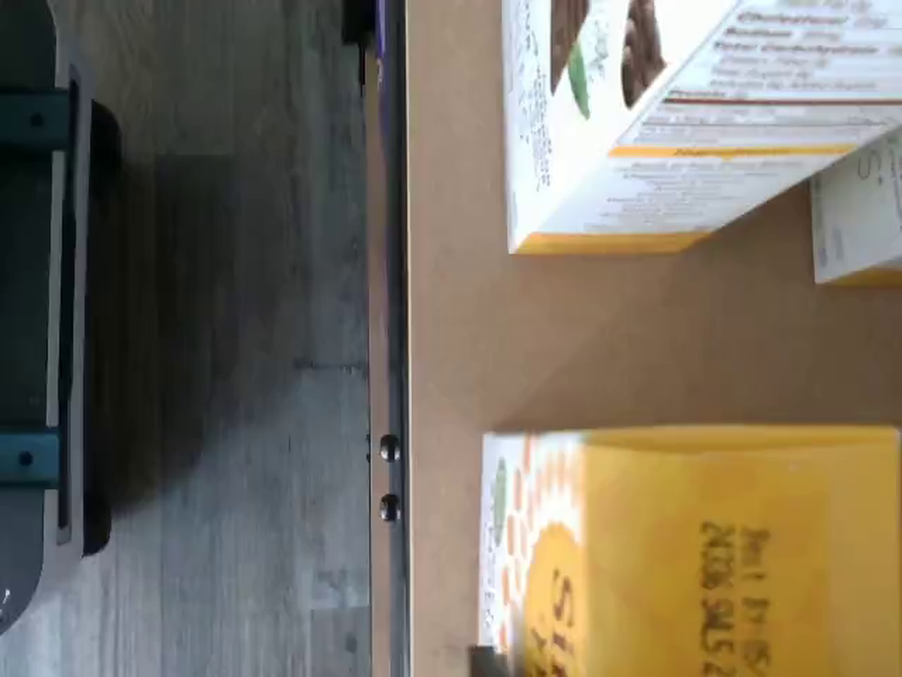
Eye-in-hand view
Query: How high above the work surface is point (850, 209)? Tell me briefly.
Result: It's 0.022 metres up.
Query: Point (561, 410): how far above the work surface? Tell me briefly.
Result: It's 0.000 metres up.
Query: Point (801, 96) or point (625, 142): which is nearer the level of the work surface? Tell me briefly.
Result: It's point (625, 142).
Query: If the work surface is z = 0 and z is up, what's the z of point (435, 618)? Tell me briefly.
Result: Its height is 0.000 metres.
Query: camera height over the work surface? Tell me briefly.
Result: The camera is at 0.245 metres.
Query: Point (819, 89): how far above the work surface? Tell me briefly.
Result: It's 0.124 metres up.
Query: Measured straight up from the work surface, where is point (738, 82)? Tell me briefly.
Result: It's 0.126 metres up.
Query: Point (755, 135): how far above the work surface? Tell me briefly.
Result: Its height is 0.105 metres.
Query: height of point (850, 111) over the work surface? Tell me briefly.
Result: It's 0.115 metres up.
